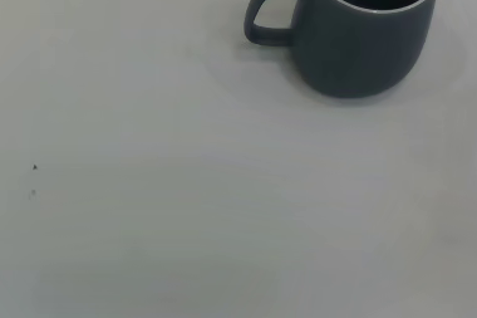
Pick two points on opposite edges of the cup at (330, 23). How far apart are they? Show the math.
True size ≈ 12.4 cm
Edge pixels: (245, 23), (428, 23)
Apparent size = 428 − 245 = 183 px
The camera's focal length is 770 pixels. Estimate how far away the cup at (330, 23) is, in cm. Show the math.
Distance = focal length × true size / apparent size = 770 × 12.4 / 183 = 52.2 cm
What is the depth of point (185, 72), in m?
0.587
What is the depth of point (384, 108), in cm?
56.2
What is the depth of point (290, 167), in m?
0.544
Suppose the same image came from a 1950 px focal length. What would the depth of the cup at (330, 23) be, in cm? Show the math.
Distance = focal length × true size / apparent size = 1950 × 12.4 / 183 = 132.1 cm
